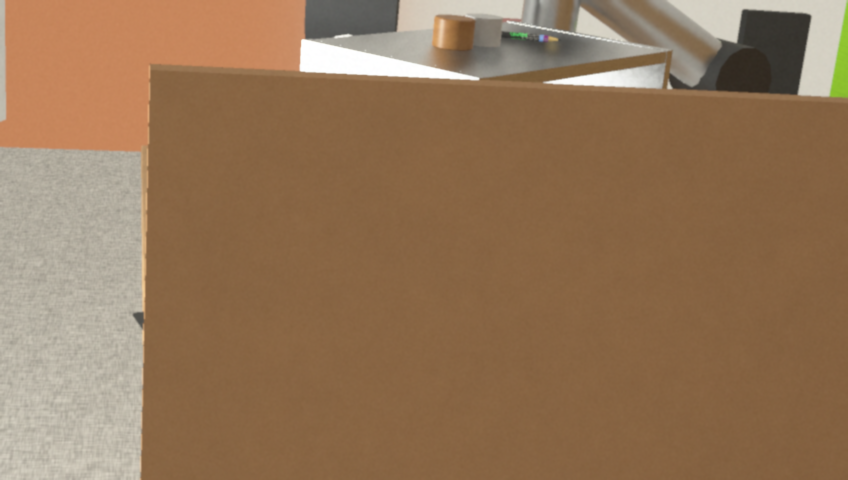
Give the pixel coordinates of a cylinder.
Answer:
[487,29]

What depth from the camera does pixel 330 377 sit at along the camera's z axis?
82.1 cm

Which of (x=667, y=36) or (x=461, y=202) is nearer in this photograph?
(x=461, y=202)

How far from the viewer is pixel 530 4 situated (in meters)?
1.771

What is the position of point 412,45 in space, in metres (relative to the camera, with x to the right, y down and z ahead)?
(-0.012, -0.199, 1.301)

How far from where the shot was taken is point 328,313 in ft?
2.648

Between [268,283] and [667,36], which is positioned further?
[667,36]

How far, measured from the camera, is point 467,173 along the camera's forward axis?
798mm

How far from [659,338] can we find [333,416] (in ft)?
0.742

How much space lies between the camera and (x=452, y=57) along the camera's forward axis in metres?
1.249

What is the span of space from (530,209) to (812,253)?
206 mm

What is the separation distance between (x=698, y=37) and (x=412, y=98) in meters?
1.146

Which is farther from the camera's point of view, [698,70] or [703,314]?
[698,70]

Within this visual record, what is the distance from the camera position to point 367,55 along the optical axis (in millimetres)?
1222

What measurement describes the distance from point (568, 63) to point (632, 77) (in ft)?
0.661

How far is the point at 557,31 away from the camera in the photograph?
150.2cm

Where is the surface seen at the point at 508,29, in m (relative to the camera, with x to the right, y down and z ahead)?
(0.098, -0.245, 1.482)

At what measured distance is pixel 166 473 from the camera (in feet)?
2.683
